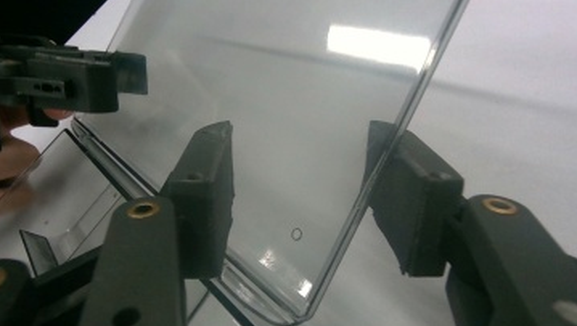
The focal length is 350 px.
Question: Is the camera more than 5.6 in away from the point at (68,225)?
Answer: yes

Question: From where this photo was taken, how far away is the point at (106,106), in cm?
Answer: Close to 16.3 cm.

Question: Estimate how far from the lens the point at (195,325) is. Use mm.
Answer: Depth: 139 mm.

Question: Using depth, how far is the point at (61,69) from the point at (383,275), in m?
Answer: roughly 0.160 m

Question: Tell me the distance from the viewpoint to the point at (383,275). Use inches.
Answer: Looks like 4.7 in.

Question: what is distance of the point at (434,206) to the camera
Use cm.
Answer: Looks like 7.2 cm.

